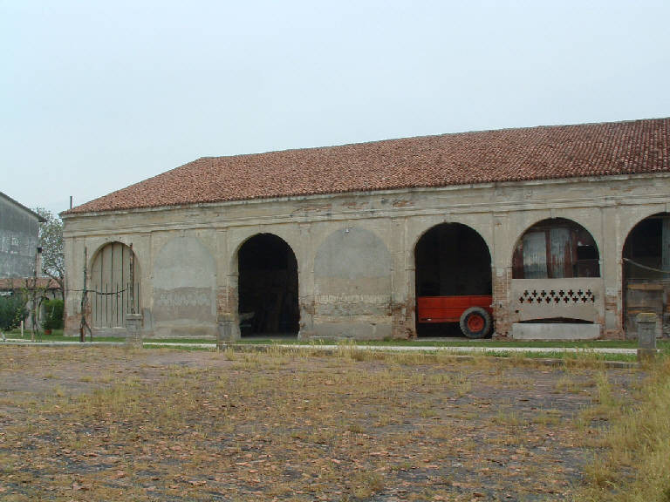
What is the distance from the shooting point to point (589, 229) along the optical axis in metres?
23.8

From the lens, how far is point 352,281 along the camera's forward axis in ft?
87.0

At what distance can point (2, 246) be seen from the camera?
40750mm

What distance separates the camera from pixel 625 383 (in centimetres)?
1334

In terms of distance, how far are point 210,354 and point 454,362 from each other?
20.7 ft

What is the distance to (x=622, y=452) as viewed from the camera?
7.74 m

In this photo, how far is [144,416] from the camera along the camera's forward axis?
10.2 meters

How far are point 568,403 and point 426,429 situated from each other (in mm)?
2961

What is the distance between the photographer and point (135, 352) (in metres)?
20.4

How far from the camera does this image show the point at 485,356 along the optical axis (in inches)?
679

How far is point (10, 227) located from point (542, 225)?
28.9 metres

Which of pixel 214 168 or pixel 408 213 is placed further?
pixel 214 168

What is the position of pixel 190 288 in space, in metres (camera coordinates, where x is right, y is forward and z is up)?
(-5.27, 28.70, -1.38)

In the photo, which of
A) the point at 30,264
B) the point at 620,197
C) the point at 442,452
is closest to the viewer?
the point at 442,452

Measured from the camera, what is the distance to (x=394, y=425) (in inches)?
383

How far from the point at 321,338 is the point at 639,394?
51.3 feet

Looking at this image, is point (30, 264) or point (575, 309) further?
point (30, 264)

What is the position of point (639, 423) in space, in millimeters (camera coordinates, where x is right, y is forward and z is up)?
(3393, 8781, -1933)

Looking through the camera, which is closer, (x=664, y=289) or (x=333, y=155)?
(x=664, y=289)

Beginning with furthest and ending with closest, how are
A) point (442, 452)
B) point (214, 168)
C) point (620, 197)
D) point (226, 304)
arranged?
1. point (214, 168)
2. point (226, 304)
3. point (620, 197)
4. point (442, 452)

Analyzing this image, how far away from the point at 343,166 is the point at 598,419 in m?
20.3

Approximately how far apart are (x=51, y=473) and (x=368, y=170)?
21.7 metres

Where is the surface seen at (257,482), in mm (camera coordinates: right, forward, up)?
(-692, 7055, -2077)
